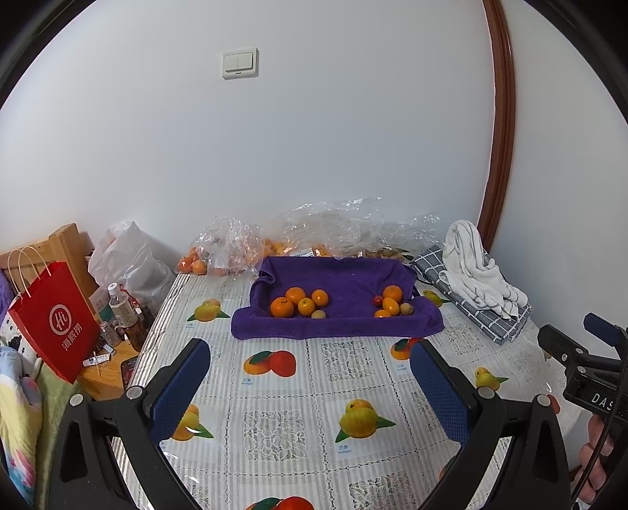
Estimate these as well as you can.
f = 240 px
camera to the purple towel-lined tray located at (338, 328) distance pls 40.4 cm, roughly.
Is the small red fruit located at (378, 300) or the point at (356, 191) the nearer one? It looks like the small red fruit located at (378, 300) is nearer.
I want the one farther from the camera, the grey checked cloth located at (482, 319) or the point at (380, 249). The point at (380, 249) lies farther out.
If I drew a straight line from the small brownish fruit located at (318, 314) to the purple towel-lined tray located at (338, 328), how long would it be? About 4.6 cm, straight-line.
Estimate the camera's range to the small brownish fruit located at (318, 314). Maybe 42.9 cm.
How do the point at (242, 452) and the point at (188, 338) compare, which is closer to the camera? The point at (242, 452), I think.
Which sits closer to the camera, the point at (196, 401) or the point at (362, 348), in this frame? The point at (196, 401) sits closer.
